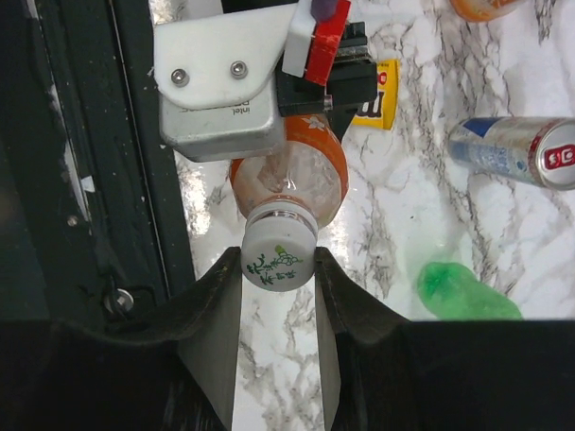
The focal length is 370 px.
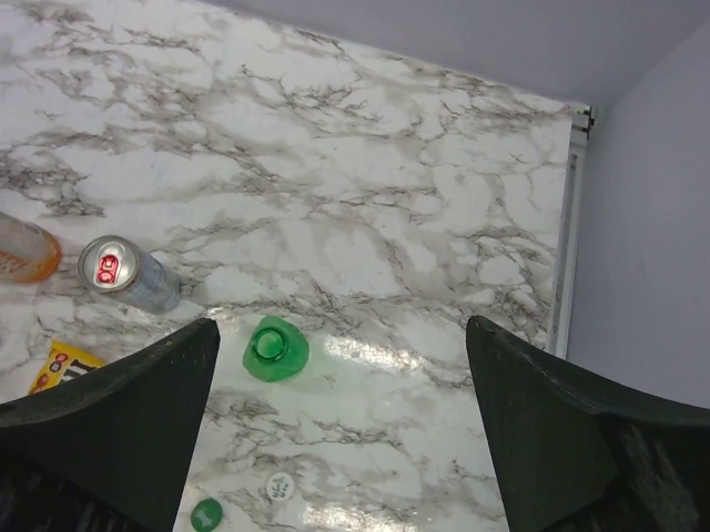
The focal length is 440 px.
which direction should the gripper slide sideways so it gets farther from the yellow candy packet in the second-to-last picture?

Left.

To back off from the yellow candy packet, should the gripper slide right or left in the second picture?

Right.

